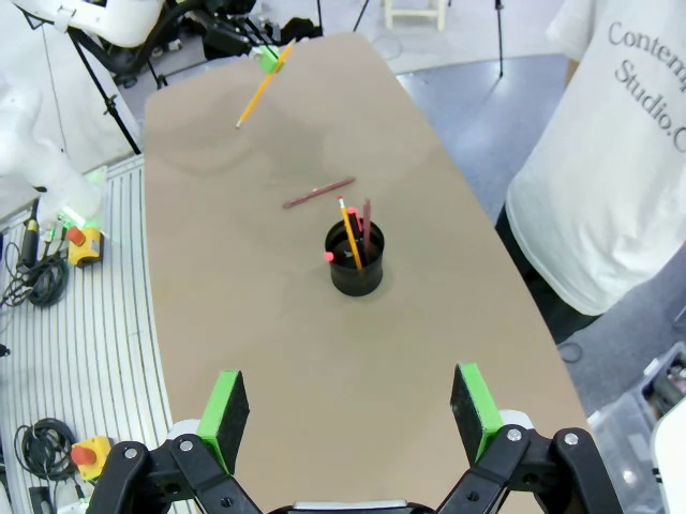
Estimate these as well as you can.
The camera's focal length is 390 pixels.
which one closer to camera, the point at x=504, y=39 or the point at x=371, y=443? Answer in a sentence.
When the point at x=504, y=39 and the point at x=371, y=443 are compared by distance to the camera, the closer is the point at x=371, y=443.
Straight-line distance, the holder at x=355, y=261 to the point at x=310, y=446? Answer in a sentence.
distance from the holder at x=355, y=261 to the point at x=310, y=446 is roughly 10.8 inches
Relative to the camera, is the point at x=310, y=446 farther off than the point at x=204, y=92? Answer yes or no.
no
What is the range offset of the point at x=263, y=225 behind the point at x=659, y=194? Answer in a sentence.
The point at x=263, y=225 is farther from the camera than the point at x=659, y=194 by 10.6 inches.
From the camera's point of view, is the holder at x=355, y=261 more than 10 inches away? Answer yes or no.
yes
Tell me how far it is between the point at x=204, y=92 and the point at x=371, y=443. Answer in a sentence.
The distance from the point at x=204, y=92 to the point at x=371, y=443 is 33.6 inches.
Tell me how far it is between the point at x=567, y=201 and the point at x=504, y=39. Answer in a sentence.
Measured point to point, the point at x=567, y=201 and the point at x=504, y=39 are 99.5 inches apart.
